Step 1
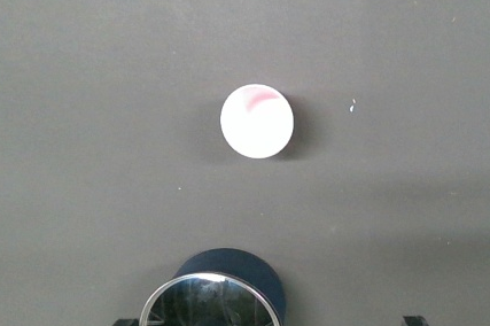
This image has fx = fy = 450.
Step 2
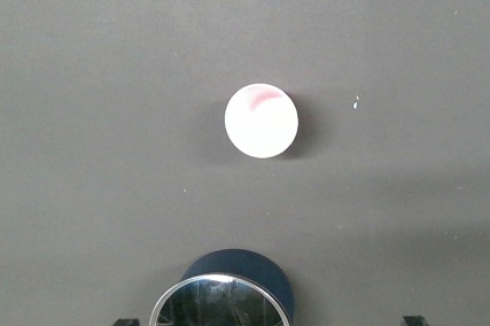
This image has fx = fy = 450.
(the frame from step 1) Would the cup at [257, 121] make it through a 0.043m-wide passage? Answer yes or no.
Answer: no
